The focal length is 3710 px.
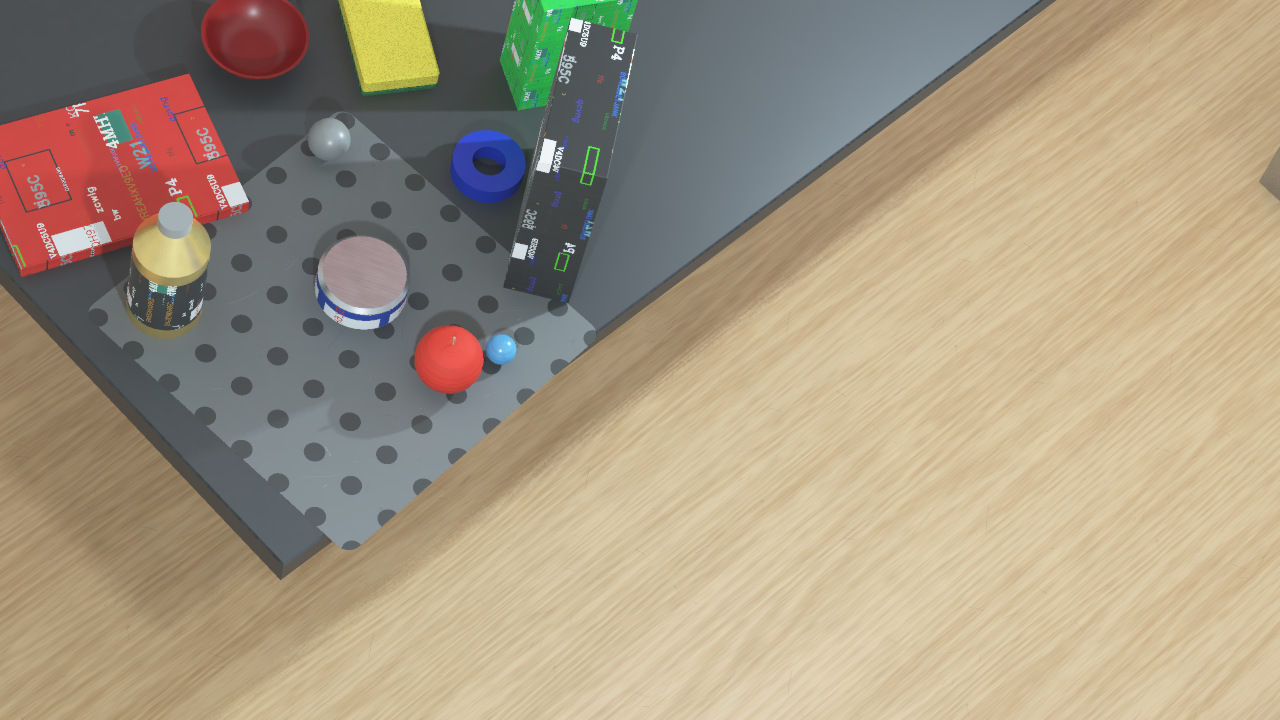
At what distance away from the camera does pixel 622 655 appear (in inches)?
161.50

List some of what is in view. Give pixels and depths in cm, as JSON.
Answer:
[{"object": "bowl", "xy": [255, 37], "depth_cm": 352.5}]

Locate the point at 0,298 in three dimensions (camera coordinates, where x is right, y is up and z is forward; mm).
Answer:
(-721, 69, 4189)

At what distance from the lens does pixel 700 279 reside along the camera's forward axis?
4.369 meters

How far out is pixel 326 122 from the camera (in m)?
3.450

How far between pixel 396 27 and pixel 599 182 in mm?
369

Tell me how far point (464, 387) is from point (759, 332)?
1.046m

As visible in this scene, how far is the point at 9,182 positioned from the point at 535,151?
482mm

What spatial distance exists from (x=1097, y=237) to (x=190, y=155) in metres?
1.443

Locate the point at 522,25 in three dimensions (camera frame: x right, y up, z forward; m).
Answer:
(-0.110, 0.313, 3.474)

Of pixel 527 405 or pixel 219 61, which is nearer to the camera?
pixel 219 61

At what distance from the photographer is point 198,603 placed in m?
4.042

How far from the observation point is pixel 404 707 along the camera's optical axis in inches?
158.41

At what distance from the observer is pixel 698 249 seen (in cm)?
349.8

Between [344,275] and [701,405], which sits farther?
[701,405]

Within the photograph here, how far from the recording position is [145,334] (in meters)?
3.346

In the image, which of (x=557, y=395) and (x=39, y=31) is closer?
(x=39, y=31)

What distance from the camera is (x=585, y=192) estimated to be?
3284 mm
